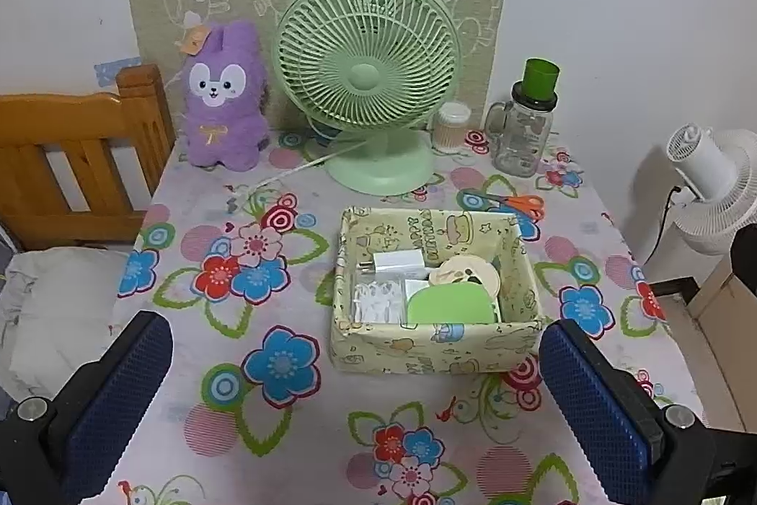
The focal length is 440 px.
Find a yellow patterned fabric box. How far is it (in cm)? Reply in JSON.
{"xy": [435, 352], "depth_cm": 39.2}
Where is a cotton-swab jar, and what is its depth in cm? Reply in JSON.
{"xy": [453, 123], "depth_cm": 69.2}
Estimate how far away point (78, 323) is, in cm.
51.4
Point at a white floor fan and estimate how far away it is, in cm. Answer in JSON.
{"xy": [719, 181], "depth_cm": 66.9}
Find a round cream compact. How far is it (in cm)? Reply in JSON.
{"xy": [466, 272], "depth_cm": 49.2}
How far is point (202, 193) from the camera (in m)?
0.644
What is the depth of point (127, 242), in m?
0.873
